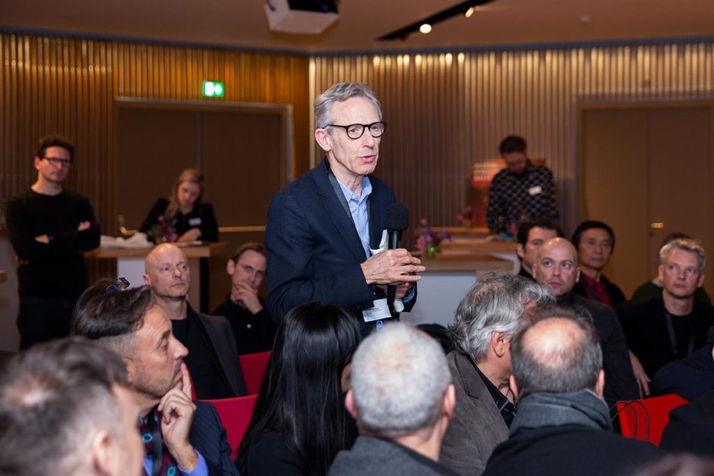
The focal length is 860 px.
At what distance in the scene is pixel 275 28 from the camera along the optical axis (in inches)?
287

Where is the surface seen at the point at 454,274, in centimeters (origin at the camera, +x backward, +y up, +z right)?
(-564, -24, 64)

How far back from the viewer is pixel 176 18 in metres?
8.69

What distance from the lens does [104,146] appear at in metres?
9.52

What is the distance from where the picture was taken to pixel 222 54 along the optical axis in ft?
33.3

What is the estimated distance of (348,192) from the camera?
9.52ft

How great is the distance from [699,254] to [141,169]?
22.1 ft

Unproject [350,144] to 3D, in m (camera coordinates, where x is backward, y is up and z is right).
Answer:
(-2.77, 0.30, -0.02)

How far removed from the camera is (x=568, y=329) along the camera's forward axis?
77.8 inches

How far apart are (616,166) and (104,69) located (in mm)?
6016

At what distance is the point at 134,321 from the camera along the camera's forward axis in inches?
91.3

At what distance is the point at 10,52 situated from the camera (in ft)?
29.7

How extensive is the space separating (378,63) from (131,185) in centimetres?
335

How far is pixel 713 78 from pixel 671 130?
738 millimetres

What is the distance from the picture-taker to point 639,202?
400 inches

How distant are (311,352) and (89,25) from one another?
7.55 metres

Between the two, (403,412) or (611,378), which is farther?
(611,378)

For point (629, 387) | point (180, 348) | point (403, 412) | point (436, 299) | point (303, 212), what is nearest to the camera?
point (403, 412)

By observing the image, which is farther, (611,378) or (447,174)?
(447,174)

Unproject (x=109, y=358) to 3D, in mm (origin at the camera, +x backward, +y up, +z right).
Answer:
(-1497, -210, -431)

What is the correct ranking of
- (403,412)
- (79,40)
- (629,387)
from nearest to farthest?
(403,412) → (629,387) → (79,40)

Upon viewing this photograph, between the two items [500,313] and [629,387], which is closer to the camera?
[500,313]

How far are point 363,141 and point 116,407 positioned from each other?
5.03ft
